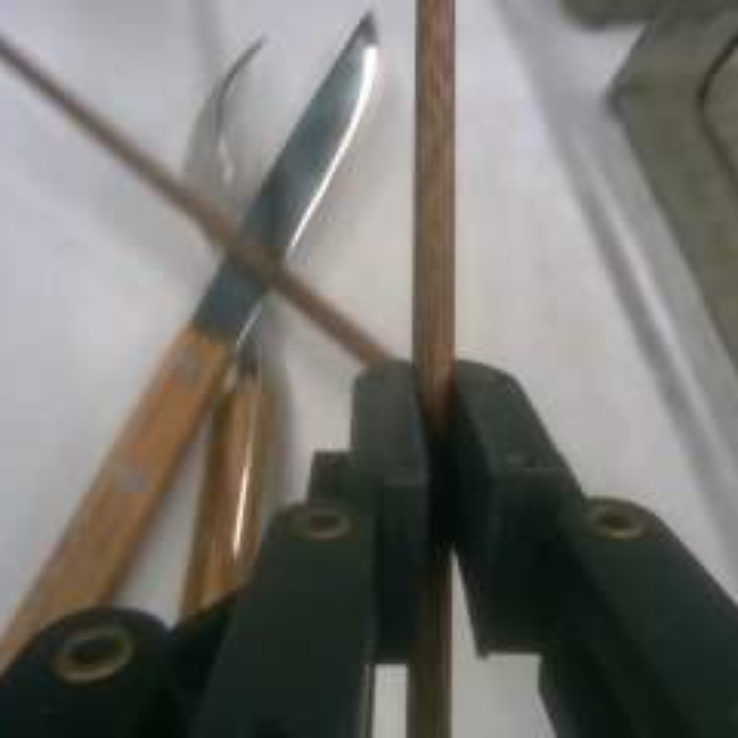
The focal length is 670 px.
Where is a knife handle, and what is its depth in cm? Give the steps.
Location: (81, 576)
Opposite edges: (70, 525), (128, 560)
Size in pixels = sqrt((128 - 70)**2 + (560 - 525)**2) = 68 px
Real size ~ 1.4 cm
Depth = focal length * real size / size in pixels = 670 * 1.4 / 68 = 13.8 cm
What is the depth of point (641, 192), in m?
0.210
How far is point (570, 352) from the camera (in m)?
0.186
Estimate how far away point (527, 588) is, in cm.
7.2
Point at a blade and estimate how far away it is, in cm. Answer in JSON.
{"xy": [312, 155], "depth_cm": 17.4}
